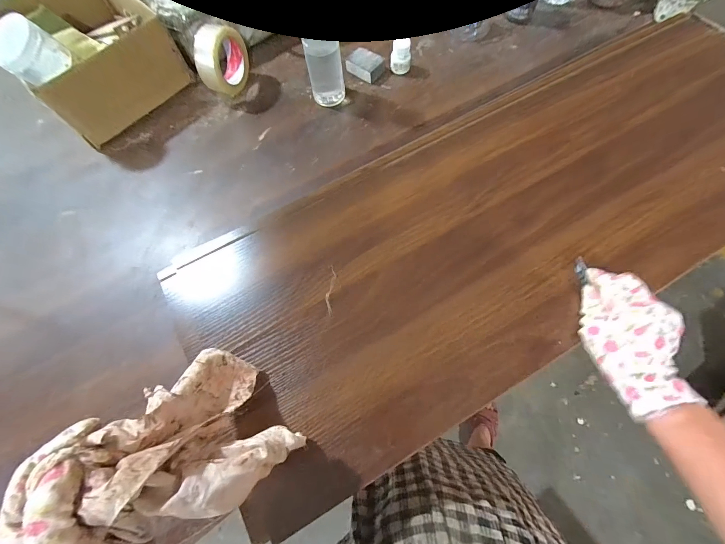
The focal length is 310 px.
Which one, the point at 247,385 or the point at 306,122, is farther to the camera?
the point at 306,122

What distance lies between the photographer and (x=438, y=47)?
64.6cm

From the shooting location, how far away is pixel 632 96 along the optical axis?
471 millimetres

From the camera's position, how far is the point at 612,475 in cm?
101.9

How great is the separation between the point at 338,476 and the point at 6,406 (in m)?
0.475

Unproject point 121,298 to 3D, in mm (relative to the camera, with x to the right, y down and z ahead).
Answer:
(-373, 41, 481)

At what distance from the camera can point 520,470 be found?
1.054 meters

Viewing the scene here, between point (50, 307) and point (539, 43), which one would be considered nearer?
point (50, 307)

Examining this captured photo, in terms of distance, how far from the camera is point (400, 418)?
33.8cm

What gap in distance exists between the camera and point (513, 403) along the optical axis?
110.7cm

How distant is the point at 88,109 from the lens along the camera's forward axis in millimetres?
515

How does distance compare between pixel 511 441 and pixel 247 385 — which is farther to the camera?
pixel 511 441

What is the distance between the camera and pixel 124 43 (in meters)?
0.510

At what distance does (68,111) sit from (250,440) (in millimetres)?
596

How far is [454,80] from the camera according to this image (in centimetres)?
61.2

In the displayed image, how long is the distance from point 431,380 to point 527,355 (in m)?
0.113

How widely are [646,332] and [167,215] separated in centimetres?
66.8

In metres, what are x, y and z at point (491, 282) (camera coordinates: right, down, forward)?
(0.161, 0.013, 0.387)

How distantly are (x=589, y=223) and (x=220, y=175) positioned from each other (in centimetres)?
57.7

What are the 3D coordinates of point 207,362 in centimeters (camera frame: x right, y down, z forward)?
(-15.8, 9.3, 31.8)

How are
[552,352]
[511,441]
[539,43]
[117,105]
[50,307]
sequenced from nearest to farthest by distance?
[552,352] → [50,307] → [117,105] → [539,43] → [511,441]

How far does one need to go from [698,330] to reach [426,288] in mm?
1327

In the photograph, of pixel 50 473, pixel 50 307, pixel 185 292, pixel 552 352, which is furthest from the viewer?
pixel 50 307
